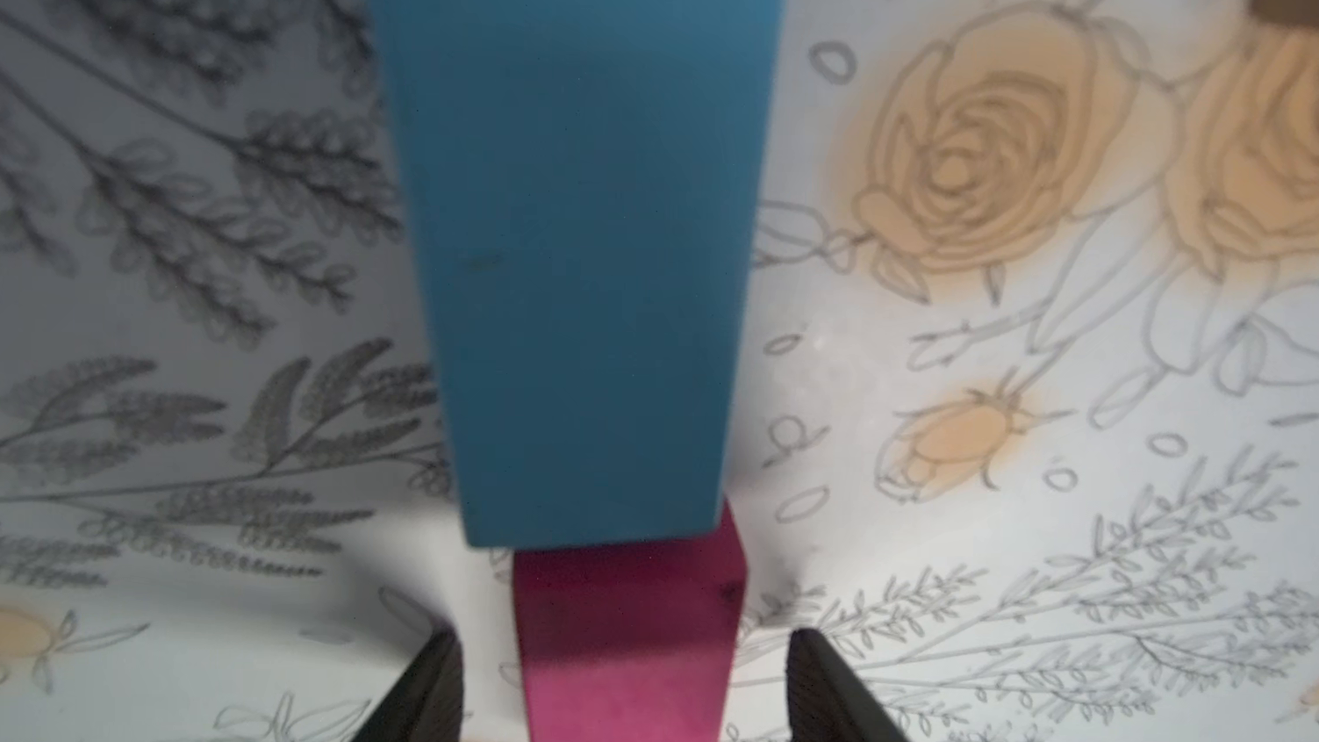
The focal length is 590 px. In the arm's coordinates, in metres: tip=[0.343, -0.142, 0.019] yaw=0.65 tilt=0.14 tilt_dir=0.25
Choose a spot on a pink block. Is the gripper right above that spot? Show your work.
Pink block: at (628, 615)
Going straight down, the gripper lands at: (617, 655)
Gap right in the image ≈ 0.000 m
Gap up in the image ≈ 0.029 m
Image right, in the arm's axes = (cos(yaw), sin(yaw)) = (cos(0.65), sin(0.65)) = (0.796, 0.605)
Image up, in the arm's axes = (-sin(yaw), cos(yaw)) = (-0.605, 0.796)
Move = gap right * image right + gap up * image up = 0.000 * (0.796, 0.605) + 0.029 * (-0.605, 0.796) = (-0.018, 0.023) m
Target = tip + move = (0.343, -0.142) + (-0.018, 0.023) = (0.325, -0.119) m
Distance to move = sqrt((-0.018)^2 + 0.023^2) = 0.029 m
Lined up (within 0.02 m)? 0.029 >= 0.02, so no
